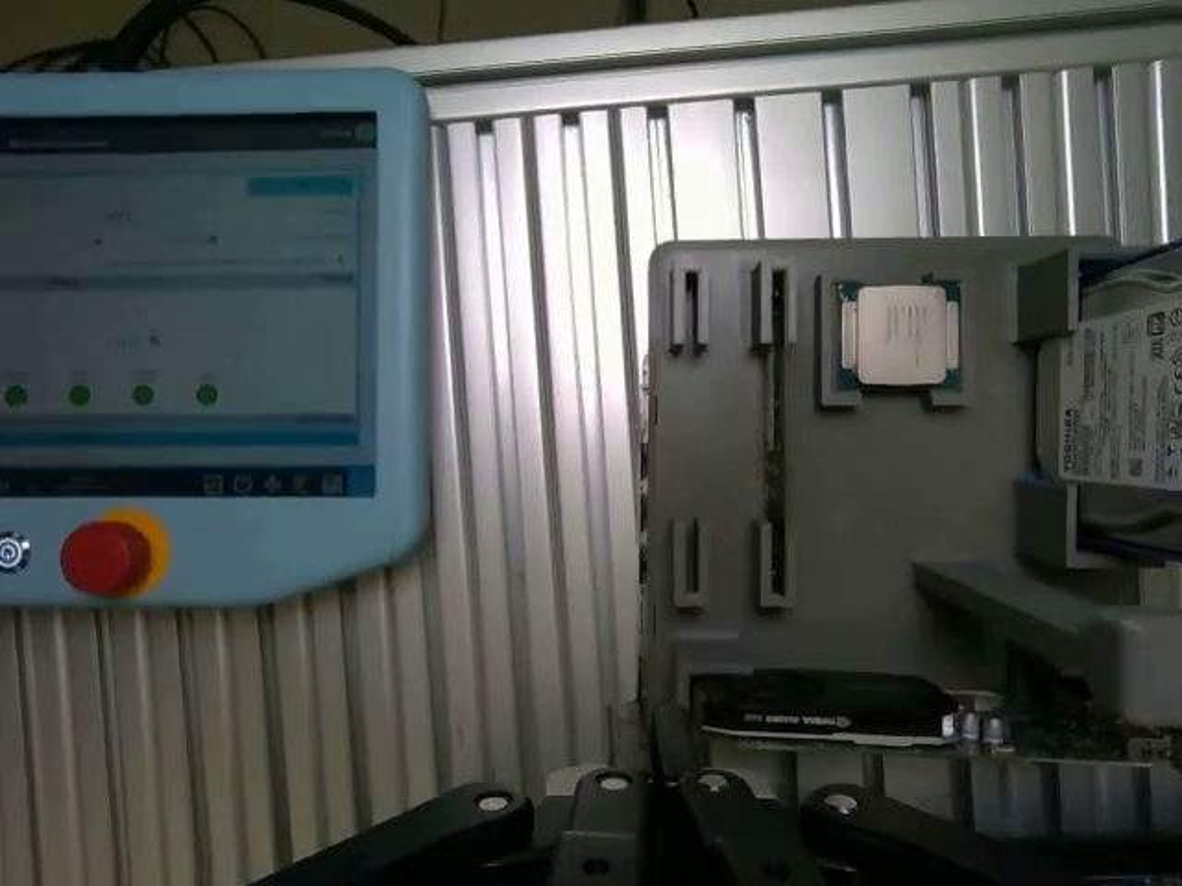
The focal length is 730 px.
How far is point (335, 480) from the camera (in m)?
0.306
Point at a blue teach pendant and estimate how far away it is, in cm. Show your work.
Location: (187, 333)
Edge pixels: (214, 74), (214, 604)
Apparent span = 604 − 74 = 530 px
True span ≈ 22.5 cm
Distance from the camera = focal length × true span ÷ apparent span = 730 × 22.5 ÷ 530 = 31.0 cm
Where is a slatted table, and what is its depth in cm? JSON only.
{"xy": [538, 462], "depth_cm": 33.8}
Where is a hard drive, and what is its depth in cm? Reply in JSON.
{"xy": [1127, 399], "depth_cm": 25.5}
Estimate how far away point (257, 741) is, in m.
0.345
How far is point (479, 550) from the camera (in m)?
0.339
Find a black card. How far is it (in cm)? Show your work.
Location: (832, 702)
Edge pixels: (690, 700), (960, 714)
Apparent span = √((960 − 690)² + (714 − 700)²) = 270 px
True span ≈ 9.5 cm
Distance from the camera = focal length × true span ÷ apparent span = 730 × 9.5 ÷ 270 = 25.7 cm
